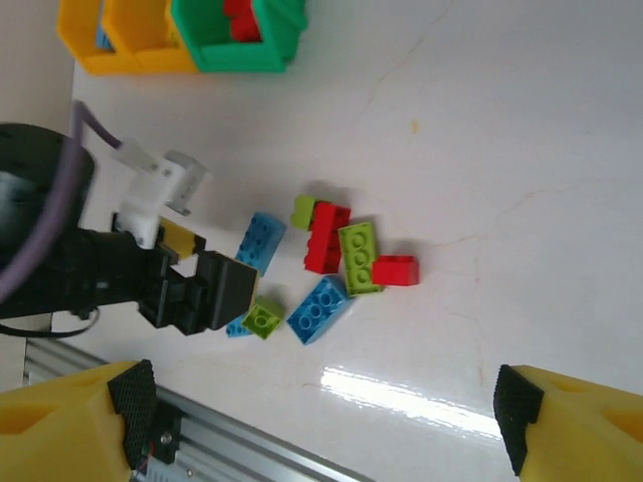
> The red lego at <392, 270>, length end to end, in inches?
close to 1.5 inches
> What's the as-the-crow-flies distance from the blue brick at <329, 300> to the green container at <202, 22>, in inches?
Best guess: 13.0 inches.
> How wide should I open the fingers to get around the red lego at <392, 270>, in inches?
My estimate is 0.9 inches.
